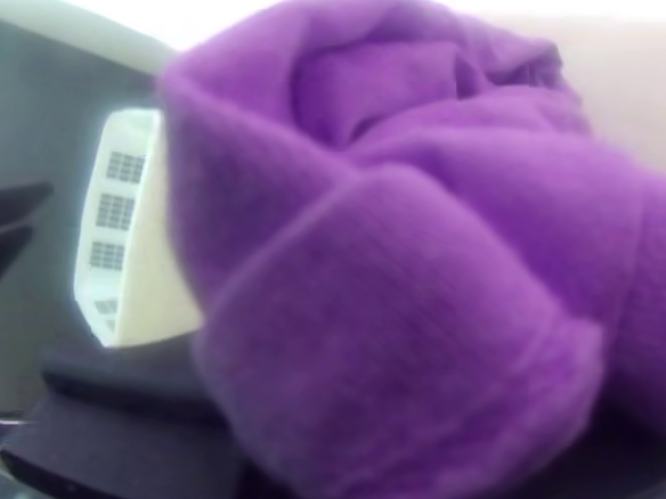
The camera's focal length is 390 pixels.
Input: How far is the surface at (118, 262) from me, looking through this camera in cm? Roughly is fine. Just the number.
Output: 108
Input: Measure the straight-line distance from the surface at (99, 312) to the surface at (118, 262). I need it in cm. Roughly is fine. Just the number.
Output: 20
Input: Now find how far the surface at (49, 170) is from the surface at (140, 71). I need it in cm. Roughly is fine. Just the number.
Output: 59
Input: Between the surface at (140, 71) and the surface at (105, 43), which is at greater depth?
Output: surface at (140, 71)
